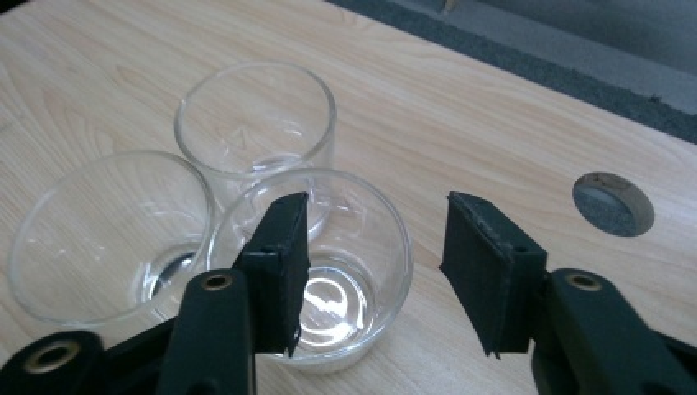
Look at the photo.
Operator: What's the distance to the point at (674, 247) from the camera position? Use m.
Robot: 0.217 meters or so.
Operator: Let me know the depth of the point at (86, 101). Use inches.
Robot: Approximately 11.4 inches.
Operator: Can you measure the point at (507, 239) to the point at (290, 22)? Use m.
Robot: Close to 0.332 meters.
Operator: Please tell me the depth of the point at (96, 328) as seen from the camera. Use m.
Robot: The depth is 0.114 meters.
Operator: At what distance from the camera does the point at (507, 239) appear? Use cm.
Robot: I'd say 7.5 centimeters.
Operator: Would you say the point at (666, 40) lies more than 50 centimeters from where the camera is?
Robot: yep
